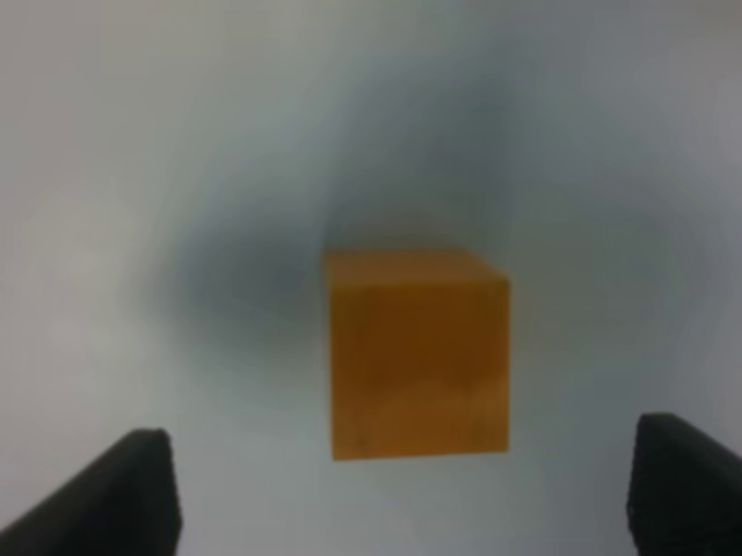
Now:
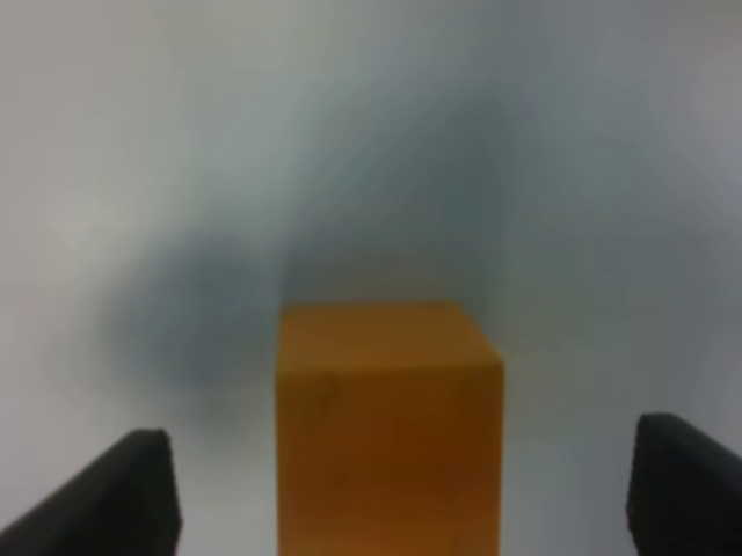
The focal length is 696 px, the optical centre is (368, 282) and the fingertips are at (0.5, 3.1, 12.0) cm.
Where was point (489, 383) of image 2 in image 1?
[498, 297]
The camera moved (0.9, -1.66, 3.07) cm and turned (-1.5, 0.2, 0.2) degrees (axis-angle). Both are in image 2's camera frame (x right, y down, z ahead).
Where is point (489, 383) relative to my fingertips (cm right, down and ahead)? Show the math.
Same point in image 1: (498, 297)
Lens distortion: small
Corrected for the turn = (498, 297) rotated by (1.5, -0.2, -0.2) degrees = (495, 278)
Parallax in y = 278 - 383 = -105 px
Pixels from centre = 278 - 282 = -4 px
Depth = (focal length * move down - pixels from centre * move ahead) / parallax = (696 * (-1.66) - (-4) * 3.07) / (-105) = (-1155.36 - (-12.28)) / (-105) = -1143.08 / (-105) = 10.9 cm
Right of the camera = (x - centre x) * depth / focal length = (489 - 368) * 10.9 / 696 = 1.9 cm
Down from the camera = (y - centre y) * depth / focal length = (383 - 282) * 10.9 / 696 = 1.6 cm
From the fingertips = (right, down, depth) - fingertips = (1.9, 1.6, 10.9) - (0.5, 3.1, 12.0) = (1.4, -1.5, -1.1) cm
Between the fingers? maybe
